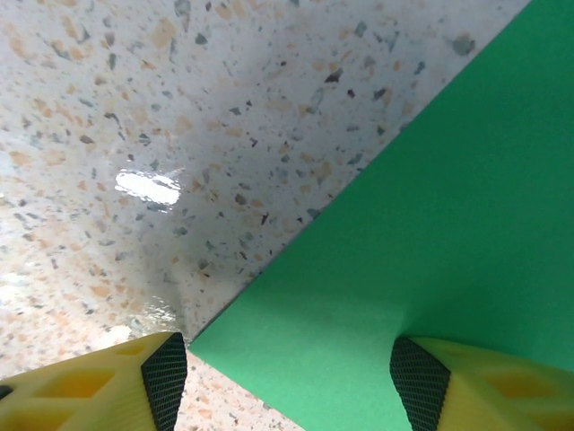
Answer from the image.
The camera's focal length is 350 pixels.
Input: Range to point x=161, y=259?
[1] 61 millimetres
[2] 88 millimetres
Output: [2] 88 millimetres
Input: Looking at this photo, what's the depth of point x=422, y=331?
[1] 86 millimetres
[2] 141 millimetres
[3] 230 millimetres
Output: [1] 86 millimetres
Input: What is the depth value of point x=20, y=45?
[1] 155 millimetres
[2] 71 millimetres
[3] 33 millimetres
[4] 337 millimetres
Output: [2] 71 millimetres
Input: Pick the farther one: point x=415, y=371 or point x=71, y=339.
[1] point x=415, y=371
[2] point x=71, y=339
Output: [2] point x=71, y=339
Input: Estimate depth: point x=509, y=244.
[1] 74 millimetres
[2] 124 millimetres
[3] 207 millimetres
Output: [1] 74 millimetres
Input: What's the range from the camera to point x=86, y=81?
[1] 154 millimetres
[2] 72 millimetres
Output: [2] 72 millimetres
